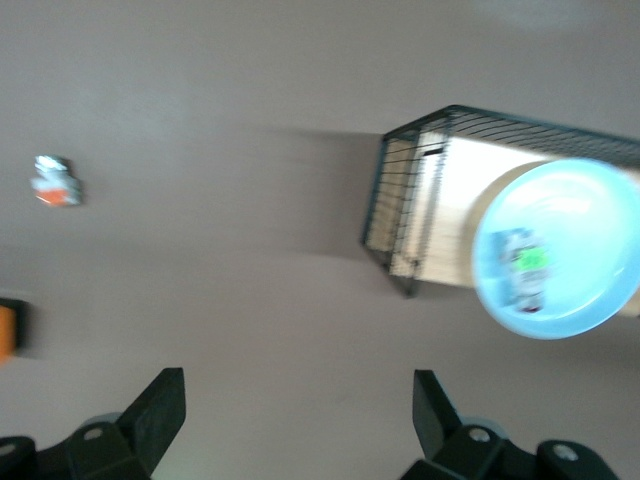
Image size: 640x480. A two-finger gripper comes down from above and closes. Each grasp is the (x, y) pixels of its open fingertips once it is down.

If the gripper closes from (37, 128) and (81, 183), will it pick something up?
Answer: No

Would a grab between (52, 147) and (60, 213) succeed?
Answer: Yes

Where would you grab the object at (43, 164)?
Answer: [[42, 152], [79, 211]]

